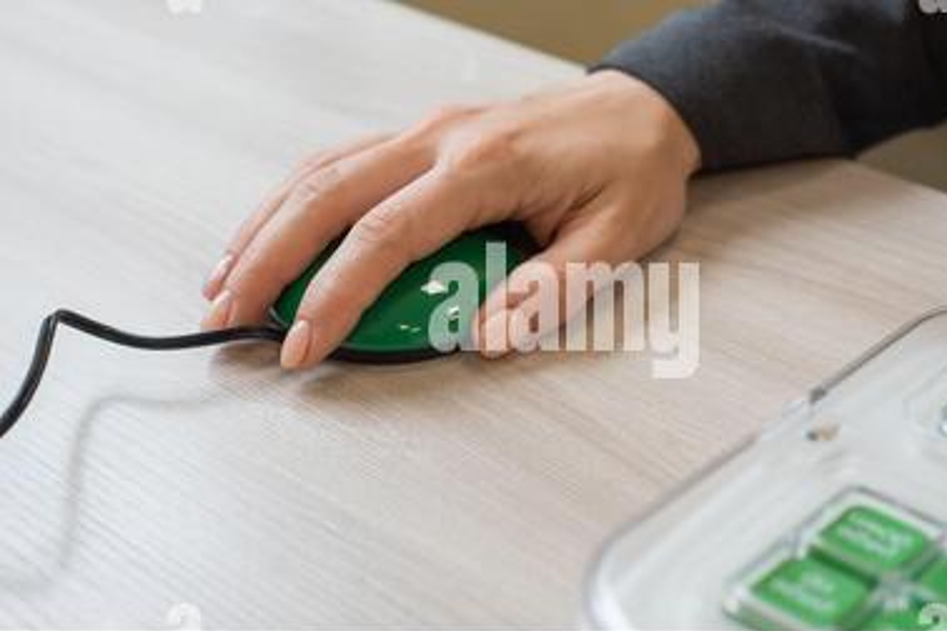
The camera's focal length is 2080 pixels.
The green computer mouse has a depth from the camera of 74.8 cm.
